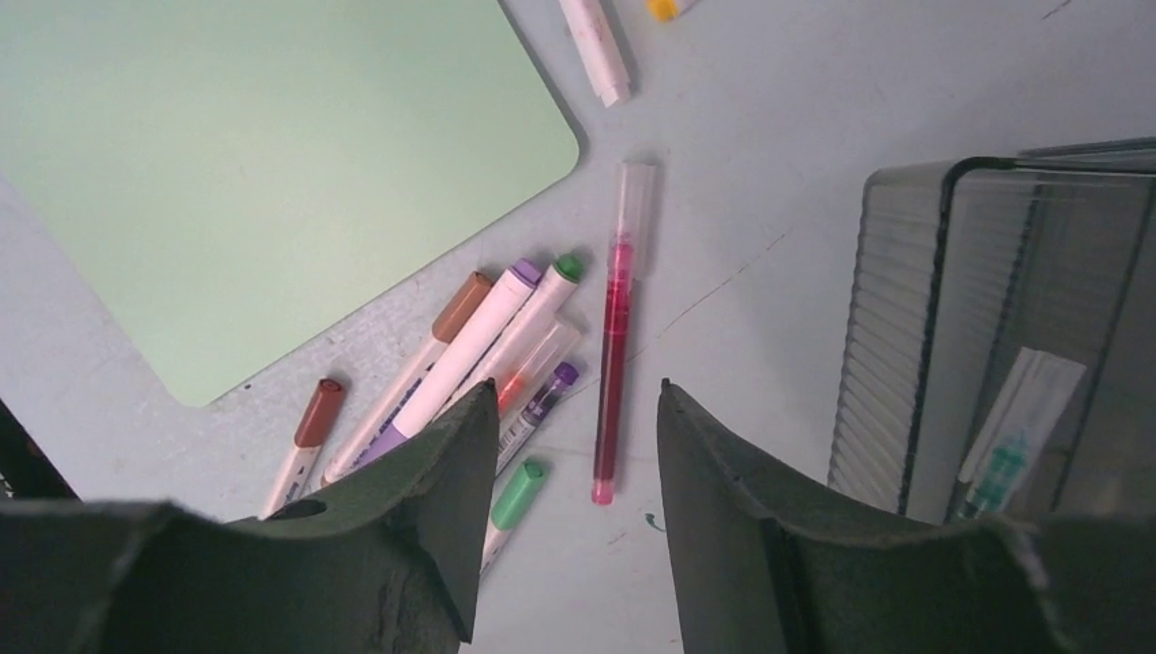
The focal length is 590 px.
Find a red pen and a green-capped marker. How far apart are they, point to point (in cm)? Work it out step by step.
Red pen: at (635, 194), depth ≈ 22.1 cm
Green-capped marker: at (528, 480), depth ≈ 25.0 cm
Gap across the image ≈ 12.3 cm
Depth gap = 25.0 − 22.1 = 2.9 cm
Straight-line distance = √(gap across the image² + depth gap²) = √(12.3² + 2.9²) = 12.6 cm
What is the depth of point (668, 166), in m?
0.222
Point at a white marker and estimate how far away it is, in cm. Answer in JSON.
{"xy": [592, 34], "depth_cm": 20.4}
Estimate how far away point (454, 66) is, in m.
0.221
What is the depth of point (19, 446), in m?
0.288
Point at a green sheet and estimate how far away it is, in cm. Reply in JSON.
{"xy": [262, 149], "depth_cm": 23.6}
